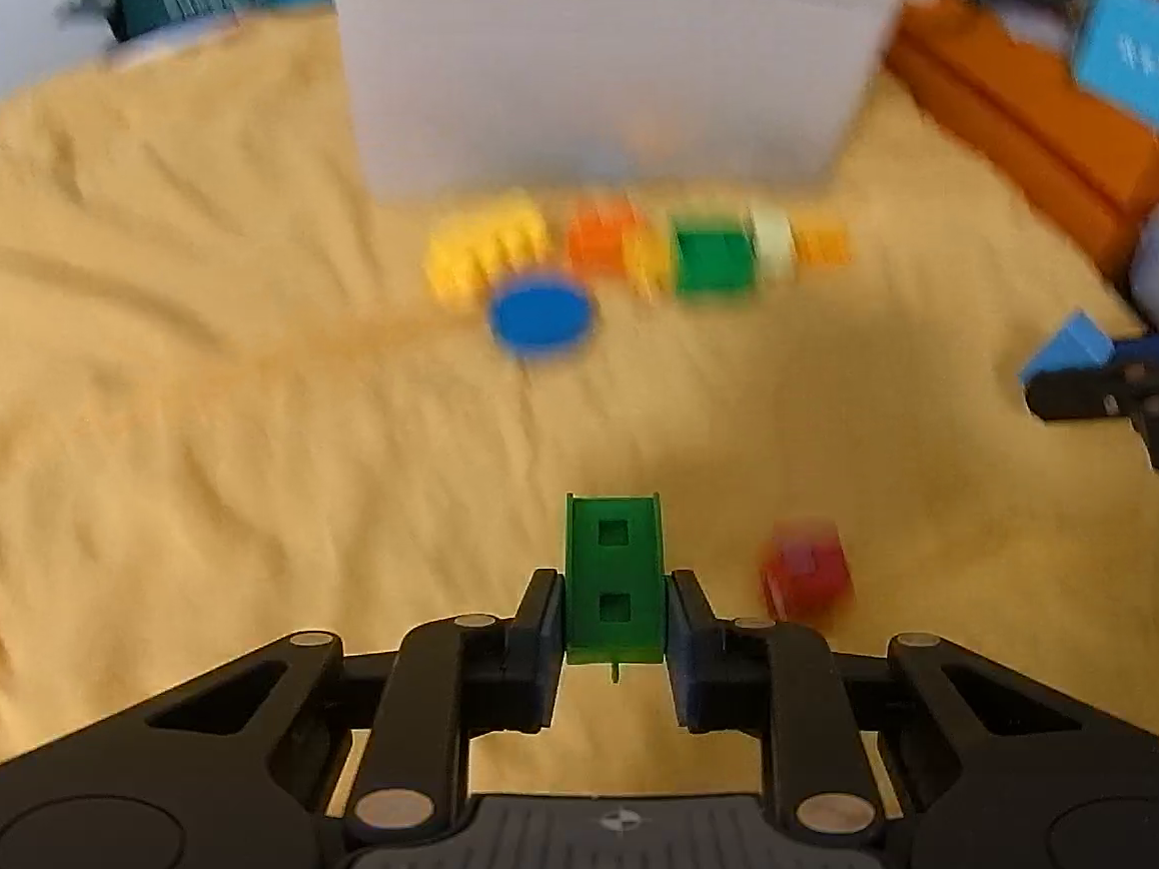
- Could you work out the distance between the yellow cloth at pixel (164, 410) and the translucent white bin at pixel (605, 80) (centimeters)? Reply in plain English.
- The estimated distance from the translucent white bin at pixel (605, 80) to the yellow cloth at pixel (164, 410) is 22 cm.
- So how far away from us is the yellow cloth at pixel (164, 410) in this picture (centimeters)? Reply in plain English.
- From the viewpoint of this photo, the yellow cloth at pixel (164, 410) is 23 cm away.
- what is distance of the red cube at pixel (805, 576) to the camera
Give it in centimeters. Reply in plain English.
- Along the camera's viewing axis, the red cube at pixel (805, 576) is 20 cm out.
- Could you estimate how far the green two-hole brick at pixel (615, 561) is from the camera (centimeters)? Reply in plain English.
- The camera is separated from the green two-hole brick at pixel (615, 561) by 15 cm.
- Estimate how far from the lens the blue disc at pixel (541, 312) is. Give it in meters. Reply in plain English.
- From the lens, the blue disc at pixel (541, 312) is about 0.27 m away.
